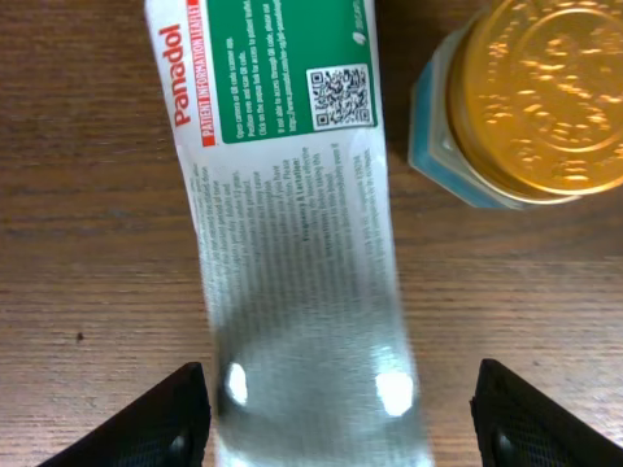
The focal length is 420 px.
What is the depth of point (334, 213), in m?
0.090
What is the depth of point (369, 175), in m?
0.090
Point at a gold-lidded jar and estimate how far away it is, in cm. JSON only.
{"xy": [557, 96], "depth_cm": 7.0}
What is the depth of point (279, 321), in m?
0.091
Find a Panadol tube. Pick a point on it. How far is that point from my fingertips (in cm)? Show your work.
Where the fingertips would meet: at (340, 383), depth ≈ 9.5 cm
Panadol tube: at (292, 234), depth ≈ 9.0 cm
Ahead = object depth − fingertip depth = 9.0 − 9.5 = -0.5 cm
Right of the fingertips ≈ -1.0 cm
Down from the fingertips ≈ -3.4 cm
Total distance = √(ahead² + right² + down²) = √((-0.5)² + (-1.0)² + (-3.4)²) = 3.6 cm
